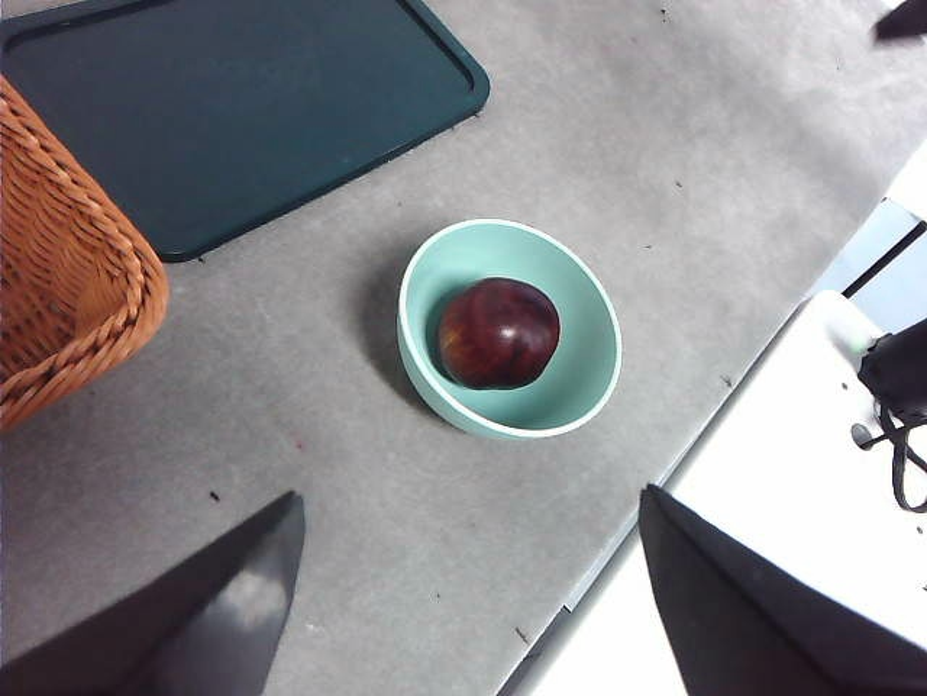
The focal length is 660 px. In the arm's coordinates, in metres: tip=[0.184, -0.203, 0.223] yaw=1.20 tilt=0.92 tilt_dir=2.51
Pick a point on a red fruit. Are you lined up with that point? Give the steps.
Red fruit: pixel (500, 326)
Spot straight below the gripper: (333, 636)
Error right in the image ≈ 0.059 m
Error up in the image ≈ 0.135 m
Image right, in the arm's axes = (cos(yaw), sin(yaw)) = (cos(1.20), sin(1.20)) = (0.362, 0.932)
Image up, in the arm's axes = (-sin(yaw), cos(yaw)) = (-0.932, 0.362)
Move = error right × image right + error up × image up = 0.059 × (0.362, 0.932) + 0.135 × (-0.932, 0.362) = (-0.104, 0.104) m
Target = tip + move = (0.184, -0.203) + (-0.104, 0.104) = (0.080, -0.099) m
Length of the move = √((-0.104)² + 0.104²) = 0.147 m
Lined up (within 0.02 m)? 0.147 ≥ 0.02, so no
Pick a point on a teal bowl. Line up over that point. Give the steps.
Teal bowl: pixel (474, 250)
Spot straight below the gripper: (333, 636)
Error right in the image ≈ 0.053 m
Error up in the image ≈ 0.197 m
Image right, in the arm's axes = (cos(yaw), sin(yaw)) = (cos(1.20), sin(1.20)) = (0.362, 0.932)
Image up, in the arm's axes = (-sin(yaw), cos(yaw)) = (-0.932, 0.362)
Move = error right × image right + error up × image up = 0.053 × (0.362, 0.932) + 0.197 × (-0.932, 0.362) = (-0.164, 0.121) m
Target = tip + move = (0.184, -0.203) + (-0.164, 0.121) = (0.020, -0.082) m
Length of the move = √((-0.164)² + 0.121²) = 0.204 m
Lined up already (within 0.02 m)? 0.204 ≥ 0.02, so no
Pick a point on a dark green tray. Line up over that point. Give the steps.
Dark green tray: pixel (213, 115)
Spot straight below the gripper: (333, 636)
Error right in the image ≈ -0.097 m
Error up in the image ≈ 0.265 m
Image right, in the arm's axes = (cos(yaw), sin(yaw)) = (cos(1.20), sin(1.20)) = (0.362, 0.932)
Image up, in the arm's axes = (-sin(yaw), cos(yaw)) = (-0.932, 0.362)
Move = error right × image right + error up × image up = -0.097 × (0.362, 0.932) + 0.265 × (-0.932, 0.362) = (-0.282, 0.006) m
Target = tip + move = (0.184, -0.203) + (-0.282, 0.006) = (-0.098, -0.197) m
Length of the move = √((-0.282)² + 0.006²) = 0.282 m
Lined up already (within 0.02 m)? 0.282 ≥ 0.02, so no
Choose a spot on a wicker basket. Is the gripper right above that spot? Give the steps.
Wicker basket: pixel (84, 282)
Spot straight below the gripper: (333, 636)
Error right in the image ≈ -0.123 m
Error up in the image ≈ 0.129 m
Image right, in the arm's axes = (cos(yaw), sin(yaw)) = (cos(1.20), sin(1.20)) = (0.362, 0.932)
Image up, in the arm's axes = (-sin(yaw), cos(yaw)) = (-0.932, 0.362)
Move = error right × image right + error up × image up = -0.123 × (0.362, 0.932) + 0.129 × (-0.932, 0.362) = (-0.165, -0.068) m
Target = tip + move = (0.184, -0.203) + (-0.165, -0.068) = (0.019, -0.271) m
Length of the move = √((-0.165)² + (-0.068)²) = 0.178 m
Lined up (within 0.02 m)? 0.178 ≥ 0.02, so no
